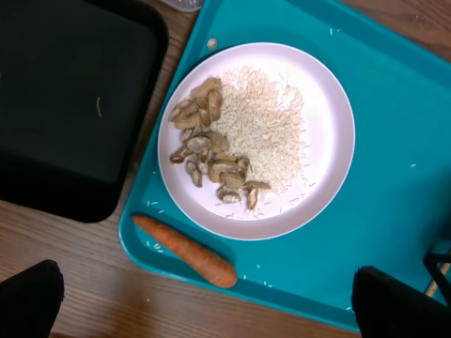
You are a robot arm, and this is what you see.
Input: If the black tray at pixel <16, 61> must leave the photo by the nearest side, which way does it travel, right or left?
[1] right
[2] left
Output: 2
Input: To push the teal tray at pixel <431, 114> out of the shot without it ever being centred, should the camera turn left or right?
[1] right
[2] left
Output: 2
